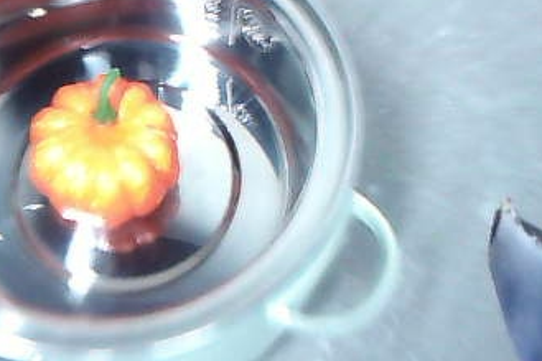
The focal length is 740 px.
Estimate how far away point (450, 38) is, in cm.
54.7
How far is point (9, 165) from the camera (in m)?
0.44
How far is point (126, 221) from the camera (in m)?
0.39
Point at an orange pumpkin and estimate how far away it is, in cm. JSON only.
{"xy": [104, 149], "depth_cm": 37.2}
